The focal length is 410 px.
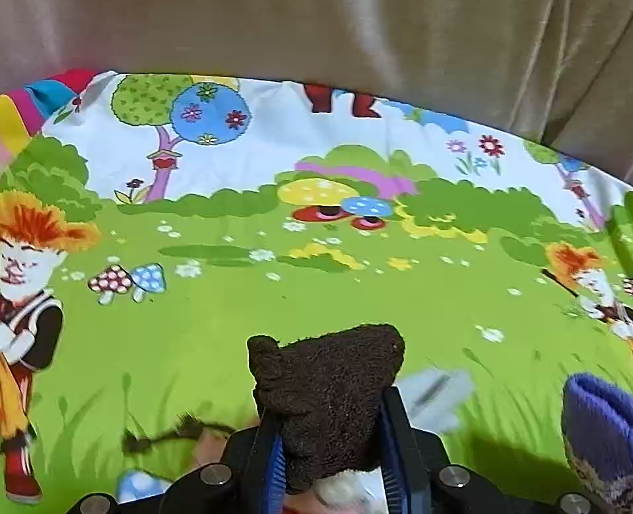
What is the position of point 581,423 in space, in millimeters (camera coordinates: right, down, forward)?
(126, 77, 153)

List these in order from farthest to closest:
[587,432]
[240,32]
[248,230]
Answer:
[240,32], [248,230], [587,432]

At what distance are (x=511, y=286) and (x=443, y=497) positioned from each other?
35.4 centimetres

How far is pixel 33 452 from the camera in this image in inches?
7.10

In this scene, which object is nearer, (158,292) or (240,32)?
(158,292)

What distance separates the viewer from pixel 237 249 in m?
0.344

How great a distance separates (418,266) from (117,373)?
0.270 meters

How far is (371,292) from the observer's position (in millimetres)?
334

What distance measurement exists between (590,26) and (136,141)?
603 mm

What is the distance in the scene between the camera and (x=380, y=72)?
1.579 feet

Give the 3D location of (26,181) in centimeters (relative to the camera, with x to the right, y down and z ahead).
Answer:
(-27.8, -7.9, 31.5)

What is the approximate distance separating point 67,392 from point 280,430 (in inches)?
7.75

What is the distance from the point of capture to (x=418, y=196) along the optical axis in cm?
47.1

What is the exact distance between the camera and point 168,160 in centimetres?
44.0

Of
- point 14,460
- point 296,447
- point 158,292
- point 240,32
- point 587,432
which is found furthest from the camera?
point 240,32

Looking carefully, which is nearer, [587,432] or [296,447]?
[296,447]

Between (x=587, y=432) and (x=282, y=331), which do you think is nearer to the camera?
(x=587, y=432)

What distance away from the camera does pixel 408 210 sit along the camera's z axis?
443mm

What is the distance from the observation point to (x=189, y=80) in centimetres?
45.7

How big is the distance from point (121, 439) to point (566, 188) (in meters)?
0.656

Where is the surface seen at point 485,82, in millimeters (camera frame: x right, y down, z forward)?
(227, -244, 489)

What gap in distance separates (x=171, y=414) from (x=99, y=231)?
0.196 m

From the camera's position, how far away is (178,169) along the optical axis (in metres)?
0.426
